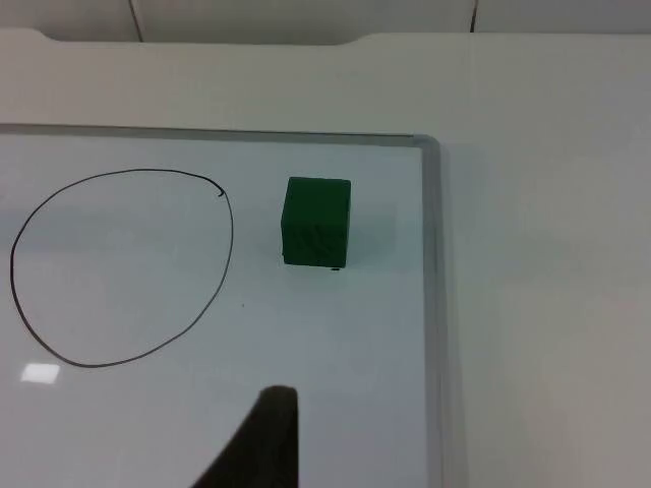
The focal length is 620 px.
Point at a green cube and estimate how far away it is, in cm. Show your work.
Position in the image: (316, 221)
Endpoints: (313, 265), (317, 178)
Size in the image = √((317 - 313)² + (265 - 178)²) = 87 px
Actual size ≈ 6.8 cm
Depth = focal length × actual size / size in the image = 620 × 6.8 / 87 = 48.5 cm
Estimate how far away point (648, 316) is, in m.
0.45
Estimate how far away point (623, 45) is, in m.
0.69
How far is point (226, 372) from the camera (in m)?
0.43
